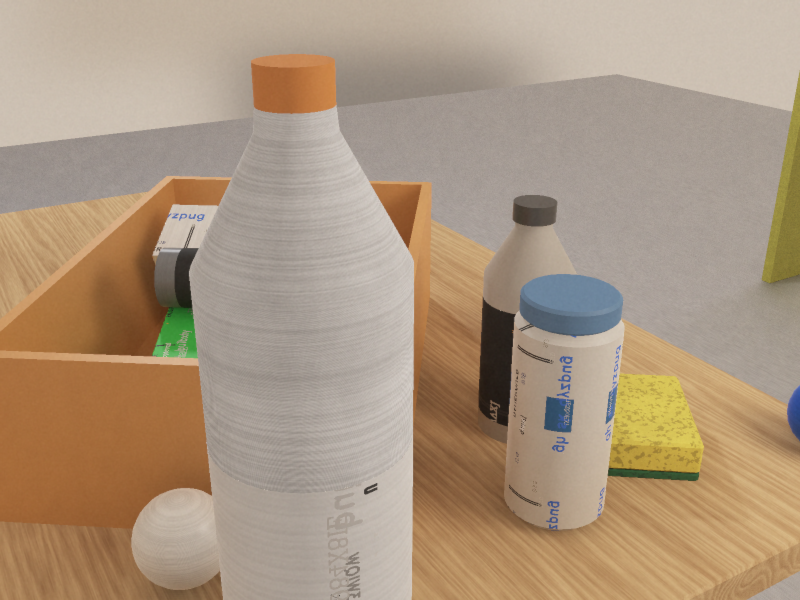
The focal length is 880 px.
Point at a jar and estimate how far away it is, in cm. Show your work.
Pixel: (562, 399)
Edges: (556, 530), (572, 274)
Size in the image = √((572 − 556)² + (530 − 274)²) = 256 px
Physical size ≈ 16.0 cm
Distance = focal length × physical size ÷ size in the image = 880 × 16.0 ÷ 256 = 55.0 cm
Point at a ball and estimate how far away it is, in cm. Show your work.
Pixel: (177, 539)
Edges: (168, 491), (179, 589)
Size in the image = √((179 − 168)² + (589 − 491)²) = 99 px
Physical size ≈ 5.4 cm
Distance = focal length × physical size ÷ size in the image = 880 × 5.4 ÷ 99 = 48.0 cm
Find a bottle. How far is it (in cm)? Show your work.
Pixel: (306, 358)
Edges: (195, 326), (413, 326)
Size in the image = 413 − 195 = 218 px
Physical size ≈ 8.3 cm
Distance = focal length × physical size ÷ size in the image = 880 × 8.3 ÷ 218 = 33.5 cm
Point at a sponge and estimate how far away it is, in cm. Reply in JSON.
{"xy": [654, 430], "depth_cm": 61.1}
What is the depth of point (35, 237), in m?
1.051
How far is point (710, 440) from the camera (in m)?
0.652
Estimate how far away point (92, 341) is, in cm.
68.3
